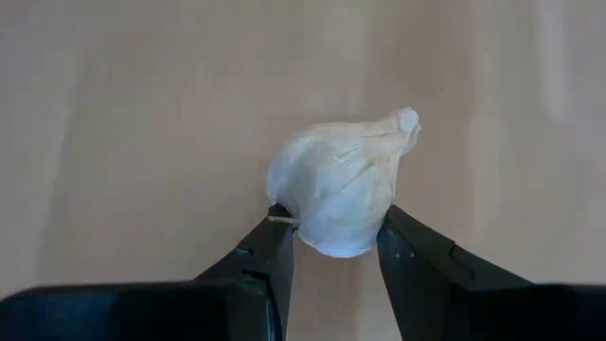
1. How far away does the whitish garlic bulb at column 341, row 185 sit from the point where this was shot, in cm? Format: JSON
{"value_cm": 9.2}
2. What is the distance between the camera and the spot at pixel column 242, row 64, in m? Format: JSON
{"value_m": 0.145}
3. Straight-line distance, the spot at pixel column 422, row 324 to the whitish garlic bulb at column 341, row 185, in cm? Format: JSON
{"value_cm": 4.1}
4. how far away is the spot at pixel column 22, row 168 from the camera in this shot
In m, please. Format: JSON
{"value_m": 0.137}
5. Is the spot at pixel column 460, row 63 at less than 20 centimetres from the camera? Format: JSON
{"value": true}
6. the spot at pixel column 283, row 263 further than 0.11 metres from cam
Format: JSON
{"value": false}
